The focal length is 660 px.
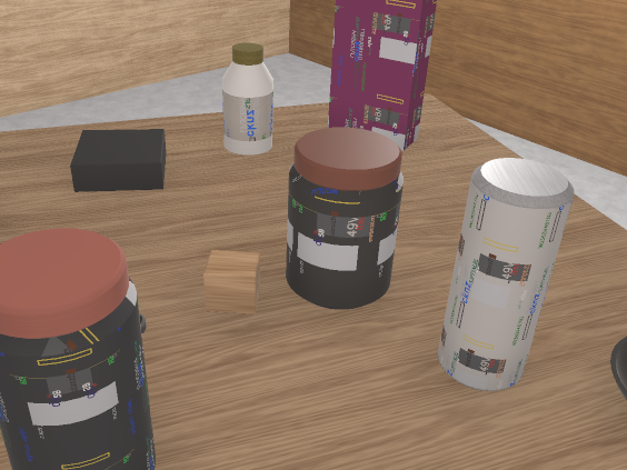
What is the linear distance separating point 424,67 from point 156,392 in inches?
17.25

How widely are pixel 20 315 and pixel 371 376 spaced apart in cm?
22.5

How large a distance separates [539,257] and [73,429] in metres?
0.24

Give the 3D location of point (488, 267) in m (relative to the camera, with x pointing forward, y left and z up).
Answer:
(0.354, -0.094, -0.017)

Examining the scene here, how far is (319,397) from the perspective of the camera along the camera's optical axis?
39.0 cm

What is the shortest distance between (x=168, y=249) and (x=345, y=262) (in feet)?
0.52

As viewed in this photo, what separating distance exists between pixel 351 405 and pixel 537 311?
0.390ft

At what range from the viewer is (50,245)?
281mm

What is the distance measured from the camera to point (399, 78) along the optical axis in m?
0.66

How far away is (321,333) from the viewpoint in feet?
1.44

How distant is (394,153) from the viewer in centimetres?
42.6

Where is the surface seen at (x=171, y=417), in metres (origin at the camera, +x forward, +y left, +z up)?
(0.372, 0.079, -0.102)

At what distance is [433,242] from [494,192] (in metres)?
0.21

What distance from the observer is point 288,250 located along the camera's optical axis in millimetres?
462

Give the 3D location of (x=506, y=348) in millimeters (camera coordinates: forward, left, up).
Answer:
(378, -110, -65)

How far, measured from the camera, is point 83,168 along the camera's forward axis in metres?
0.58

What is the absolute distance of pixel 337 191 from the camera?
412 mm

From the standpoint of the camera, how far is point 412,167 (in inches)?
26.11
